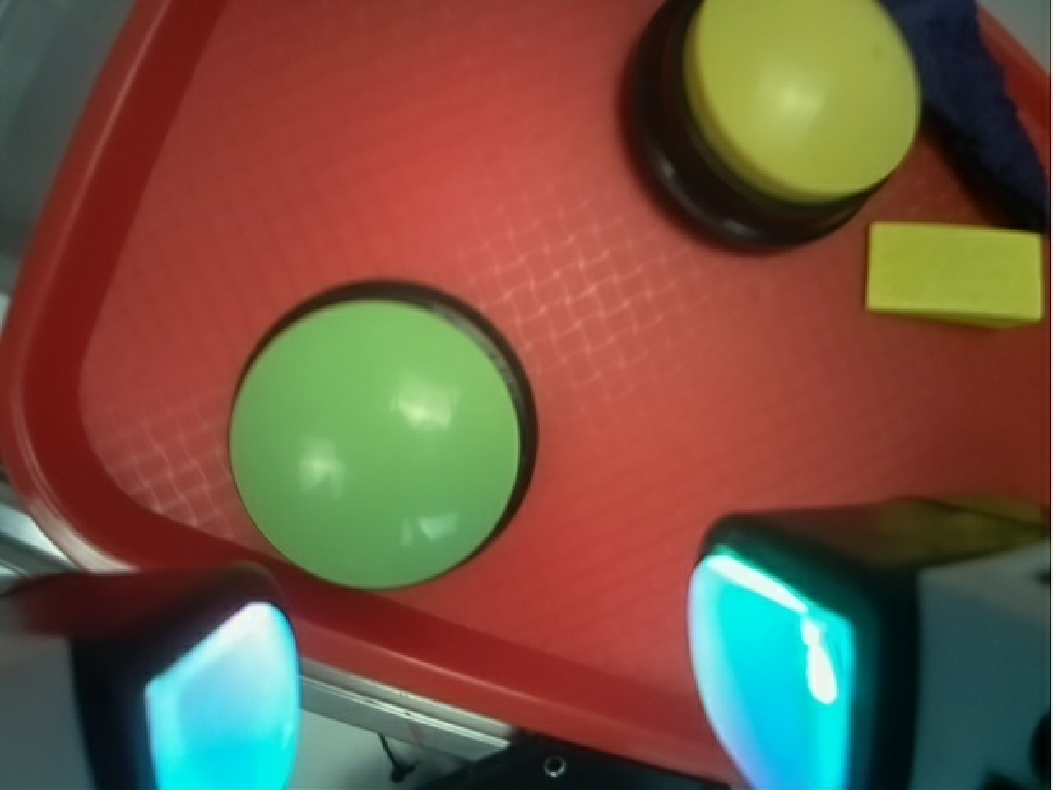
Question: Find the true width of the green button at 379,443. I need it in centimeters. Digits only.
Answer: 6.9

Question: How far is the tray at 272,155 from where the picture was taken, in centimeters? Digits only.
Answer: 15.3

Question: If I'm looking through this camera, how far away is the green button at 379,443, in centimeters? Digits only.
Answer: 12.5

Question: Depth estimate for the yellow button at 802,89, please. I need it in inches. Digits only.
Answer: 5.2

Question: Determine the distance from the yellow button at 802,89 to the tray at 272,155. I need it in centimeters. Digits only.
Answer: 14.5

